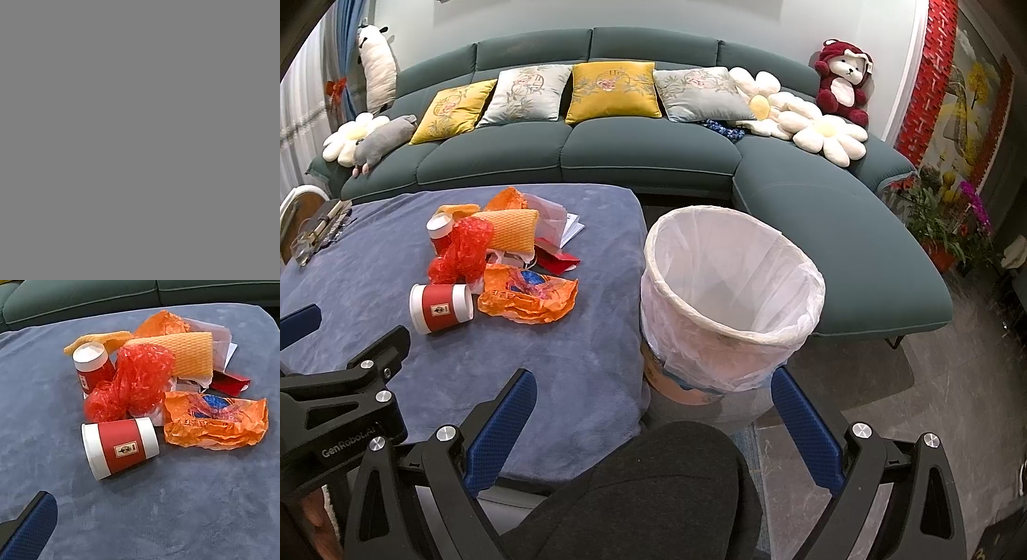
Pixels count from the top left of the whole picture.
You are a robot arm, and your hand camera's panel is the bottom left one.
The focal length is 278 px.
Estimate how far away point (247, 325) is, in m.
0.54
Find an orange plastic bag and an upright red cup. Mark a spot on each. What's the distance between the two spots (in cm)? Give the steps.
Orange plastic bag: pixel (215, 421), depth ~ 36.4 cm
Upright red cup: pixel (91, 367), depth ~ 39.3 cm
Gap in the image plane ~ 19.1 cm
Depth gap = 39.3 - 36.4 = 2.9 cm
Straight-line distance = sqrt(gap in the image plane**2 + depth gap**2) = sqrt(19.1**2 + 2.9**2) = 19.3 cm
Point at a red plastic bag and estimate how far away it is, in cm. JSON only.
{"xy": [136, 383], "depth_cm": 35.4}
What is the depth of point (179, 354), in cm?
38.8
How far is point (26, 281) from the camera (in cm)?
110.9
